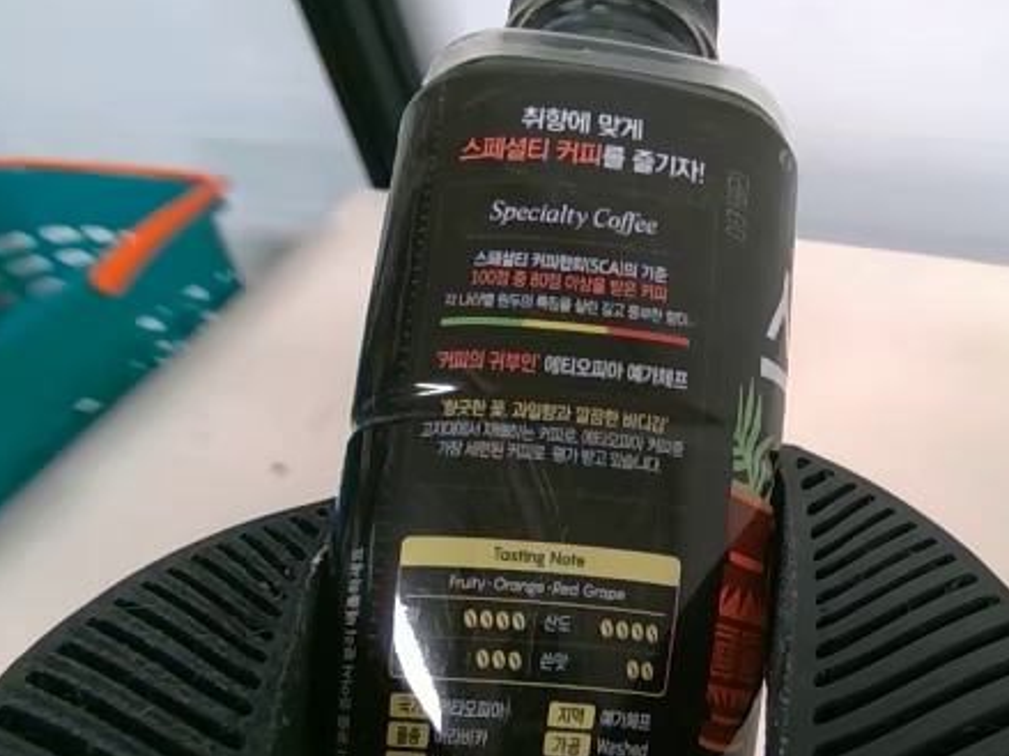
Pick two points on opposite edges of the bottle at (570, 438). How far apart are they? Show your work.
Real span ≈ 5.0 cm
Edges: (354, 422), (772, 454)
Span in the image = √((772 - 354)² + (454 - 422)²) = 419 px
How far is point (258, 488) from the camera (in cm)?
42.1
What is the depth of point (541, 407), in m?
0.100
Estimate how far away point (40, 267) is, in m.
0.645
